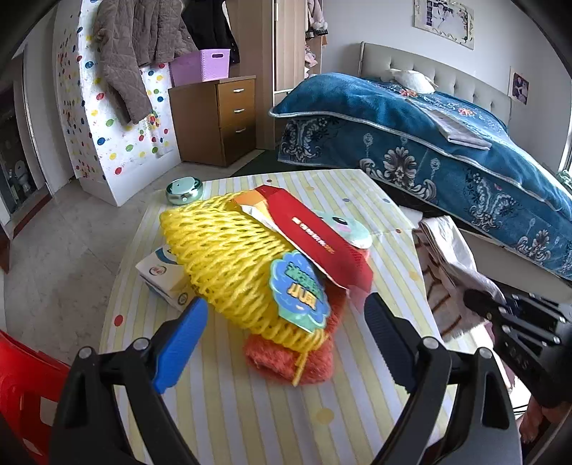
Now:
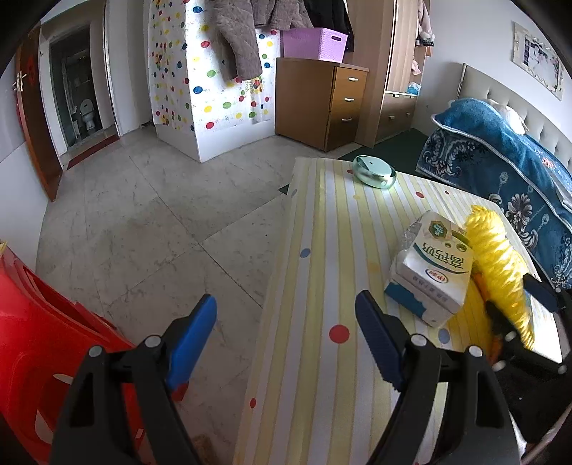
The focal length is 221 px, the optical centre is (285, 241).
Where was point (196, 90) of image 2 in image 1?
[99, 142]
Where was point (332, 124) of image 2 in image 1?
[226, 139]
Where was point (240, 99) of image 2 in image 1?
[140, 138]
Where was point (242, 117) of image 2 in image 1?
[145, 155]
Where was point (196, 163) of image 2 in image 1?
[114, 208]
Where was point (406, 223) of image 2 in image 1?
hidden
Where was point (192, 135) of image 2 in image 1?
[105, 184]
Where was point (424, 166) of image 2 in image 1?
[283, 157]
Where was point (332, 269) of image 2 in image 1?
[124, 280]
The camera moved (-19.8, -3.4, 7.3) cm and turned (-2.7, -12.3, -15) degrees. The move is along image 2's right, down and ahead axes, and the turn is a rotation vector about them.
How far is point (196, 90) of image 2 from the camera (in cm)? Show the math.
Same point in image 1: (99, 142)
Lens distortion: too large to triangulate
Depth ≈ 86.5 cm
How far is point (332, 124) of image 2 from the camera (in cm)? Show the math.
Same point in image 1: (226, 139)
Lens distortion: too large to triangulate
Depth ≈ 116.0 cm
